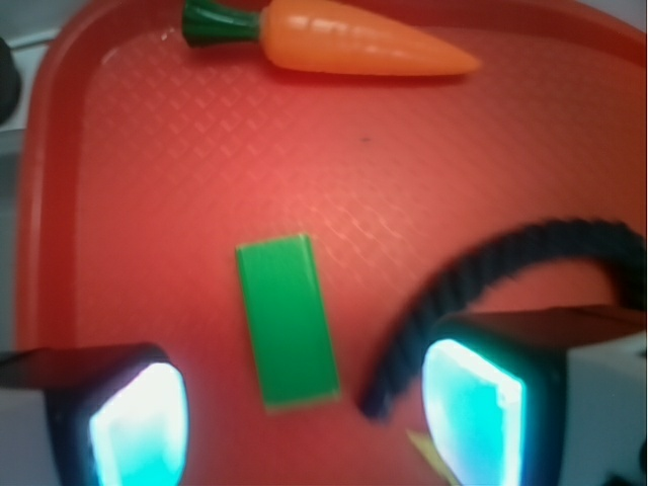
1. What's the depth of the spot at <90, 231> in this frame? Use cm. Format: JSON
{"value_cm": 13.4}
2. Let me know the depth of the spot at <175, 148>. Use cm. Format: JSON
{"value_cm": 13.8}
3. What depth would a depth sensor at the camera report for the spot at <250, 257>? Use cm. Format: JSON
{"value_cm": 12.3}
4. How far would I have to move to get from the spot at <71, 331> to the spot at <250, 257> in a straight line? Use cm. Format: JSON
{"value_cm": 8.1}
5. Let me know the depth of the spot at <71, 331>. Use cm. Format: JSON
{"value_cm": 12.9}
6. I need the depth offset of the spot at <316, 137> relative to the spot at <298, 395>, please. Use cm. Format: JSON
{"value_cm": 2.2}
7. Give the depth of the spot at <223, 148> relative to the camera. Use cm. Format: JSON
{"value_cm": 13.9}
